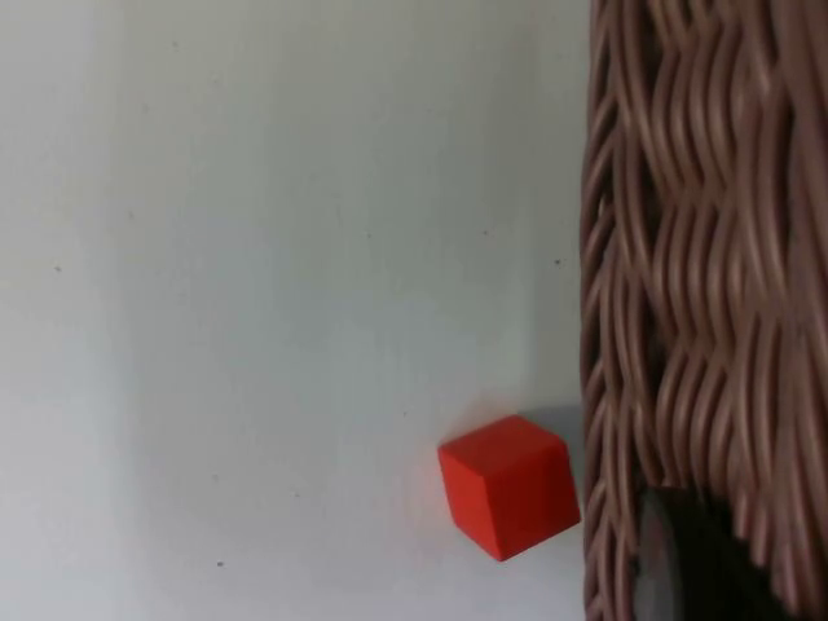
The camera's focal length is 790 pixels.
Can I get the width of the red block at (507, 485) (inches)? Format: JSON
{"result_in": 1.6}
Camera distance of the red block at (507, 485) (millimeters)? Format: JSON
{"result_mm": 229}
